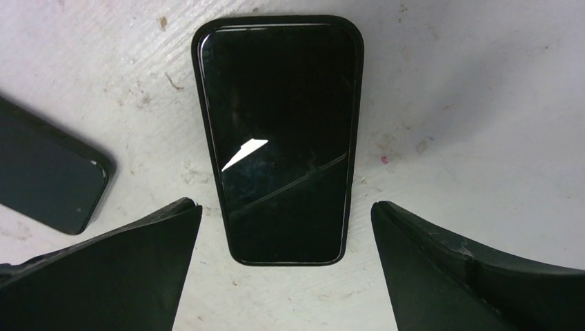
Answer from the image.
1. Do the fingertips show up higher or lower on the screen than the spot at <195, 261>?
higher
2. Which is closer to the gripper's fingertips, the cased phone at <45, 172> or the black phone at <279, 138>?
black phone
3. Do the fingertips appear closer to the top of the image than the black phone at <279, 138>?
no
